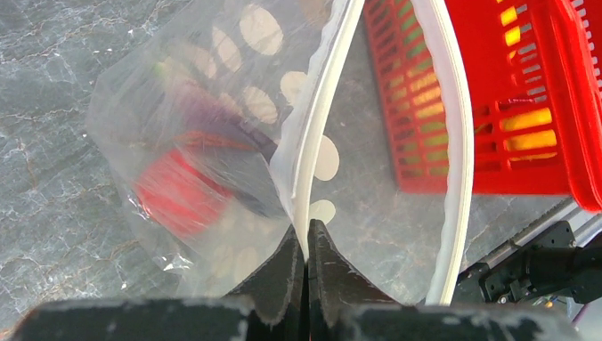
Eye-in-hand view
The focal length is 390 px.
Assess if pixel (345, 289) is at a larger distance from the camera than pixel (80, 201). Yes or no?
no
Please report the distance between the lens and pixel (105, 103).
13.2 inches from the camera.
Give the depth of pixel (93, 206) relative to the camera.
Maybe 12.7 inches.
